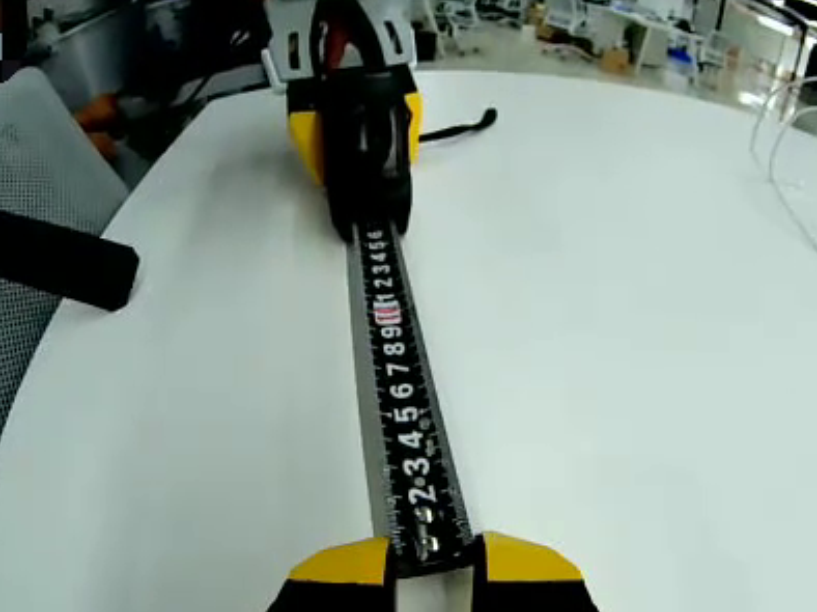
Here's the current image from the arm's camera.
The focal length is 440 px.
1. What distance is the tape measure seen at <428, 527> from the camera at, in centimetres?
11.5 centimetres.
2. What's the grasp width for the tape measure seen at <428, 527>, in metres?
0.028 metres.
